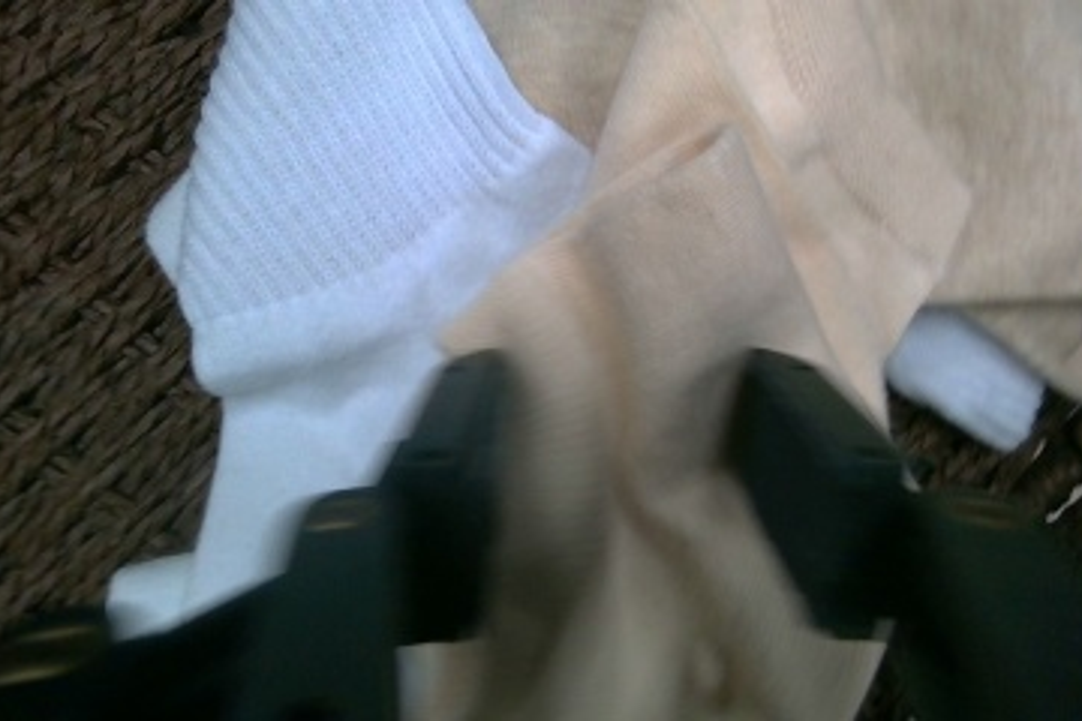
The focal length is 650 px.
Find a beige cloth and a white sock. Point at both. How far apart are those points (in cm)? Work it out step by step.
Beige cloth: pixel (770, 229), depth ≈ 8.5 cm
White sock: pixel (954, 368), depth ≈ 13.9 cm
Difference in the image plane ≈ 6.0 cm
Depth difference = 13.9 − 8.5 = 5.4 cm
Straight-line distance = √(difference in the image plane² + depth difference²) = √(6.0² + 5.4²) = 8.1 cm
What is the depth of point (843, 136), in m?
0.12
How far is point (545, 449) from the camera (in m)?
0.09
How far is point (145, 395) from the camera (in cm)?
12.5
